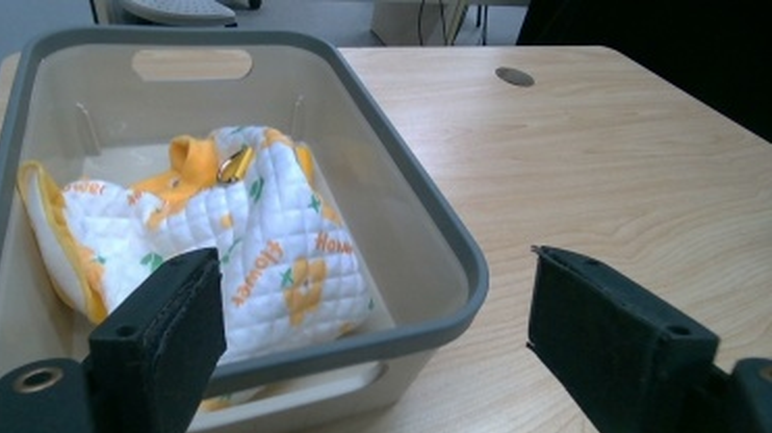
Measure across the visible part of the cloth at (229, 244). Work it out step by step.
Actual size ≈ 13.5 cm
Edges: (50, 275), (342, 225)
Size in pixels = sqrt((342 - 50)^2 + (275 - 225)^2) = 296 px
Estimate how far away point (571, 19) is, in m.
1.338
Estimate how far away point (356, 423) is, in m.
0.230
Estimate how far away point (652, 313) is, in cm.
7.0
